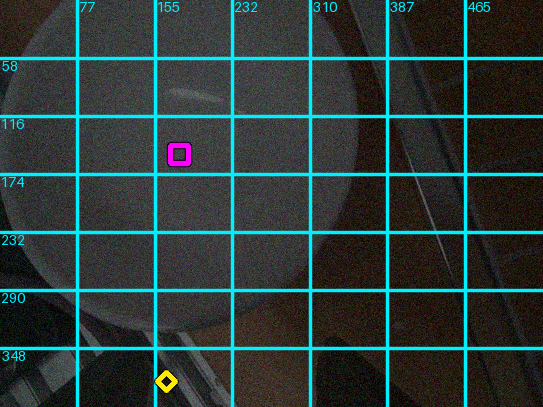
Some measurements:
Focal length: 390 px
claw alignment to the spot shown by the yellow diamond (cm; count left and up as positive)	+3.0, -7.0
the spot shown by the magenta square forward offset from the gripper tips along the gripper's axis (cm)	8.8
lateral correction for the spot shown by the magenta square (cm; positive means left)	+2.3
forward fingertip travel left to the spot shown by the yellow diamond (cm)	5.4
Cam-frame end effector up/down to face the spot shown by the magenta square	up
